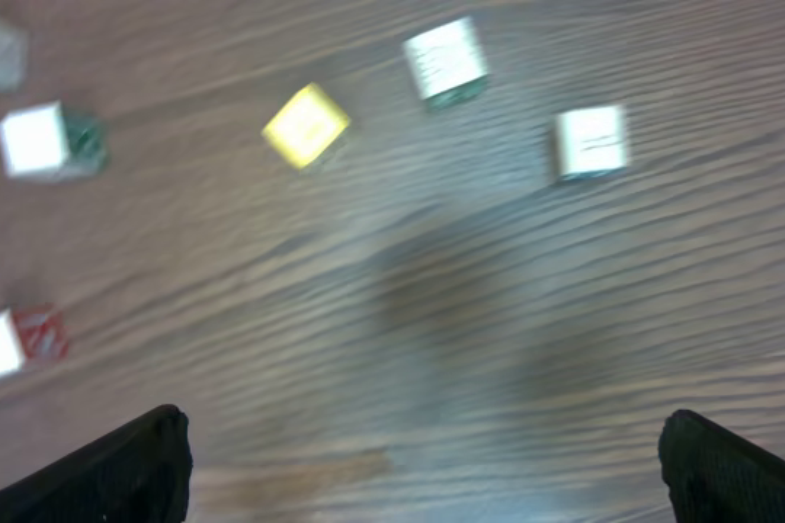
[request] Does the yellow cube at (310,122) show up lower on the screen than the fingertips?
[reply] No.
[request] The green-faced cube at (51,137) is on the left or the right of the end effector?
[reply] For alignment with the green-faced cube at (51,137), the direction of travel is left.
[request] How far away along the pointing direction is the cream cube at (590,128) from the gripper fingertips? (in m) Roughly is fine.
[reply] For the fingertips to be even with the cream cube at (590,128), the arm must advance 0.16 metres.
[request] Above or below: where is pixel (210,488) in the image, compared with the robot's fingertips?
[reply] Pixel (210,488) appears below the robot's fingertips in the image.
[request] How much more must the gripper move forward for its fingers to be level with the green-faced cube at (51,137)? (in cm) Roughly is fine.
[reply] Looking down the gripper's axis, the fingertips are behind the green-faced cube at (51,137) by 18 centimetres.
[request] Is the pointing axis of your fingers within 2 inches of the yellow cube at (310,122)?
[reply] no
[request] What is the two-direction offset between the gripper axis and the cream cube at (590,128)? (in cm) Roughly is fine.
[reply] To center the cream cube at (590,128) on the tool axis, the gripper moves 7 centimetres right and 3 centimetres up.
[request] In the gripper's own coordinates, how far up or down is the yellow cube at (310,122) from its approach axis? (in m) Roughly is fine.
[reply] The TCP, moving up or down in the gripper's frame to center on the yellow cube at (310,122), needs to go 0.04 metres up.
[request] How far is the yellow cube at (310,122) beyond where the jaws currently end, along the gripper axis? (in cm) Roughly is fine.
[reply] The along-axis distance from the fingertips to the yellow cube at (310,122) works out to 17 centimetres.
